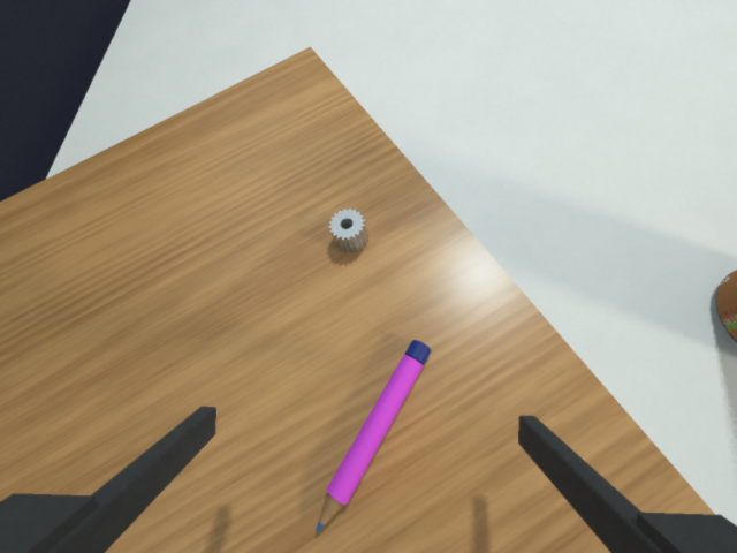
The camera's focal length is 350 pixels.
Give the two-axis move, ignoring depth, that centers the gripper on the gear. (Unit: inches) -> left: 0.4 in, up: 2.8 in
You're trying to reach point (57, 171). Move left or right? -> left
Is point (244, 110) on the left or right of the gripper as seen in the photo? -> left
Using the camera on my hand, how far up or down is the marker from where I point, in inches? -> down: 0.9 in
what's the forward distance to the marker from the fingertips along the approach axis
(Unit: inches) -> approximately 1.7 in
Teleop check — nudging the hand 8 in forward, would it still be short of the gear? -> no
How far in the gripper's pointing direction does point (464, 456) lie beyond the fingertips, in inches? -> approximately 1.7 in
Tell me the horizontal and vertical moves to align the end effector with point (464, 456). (Unit: inches) -> right: 1.7 in, down: 1.3 in
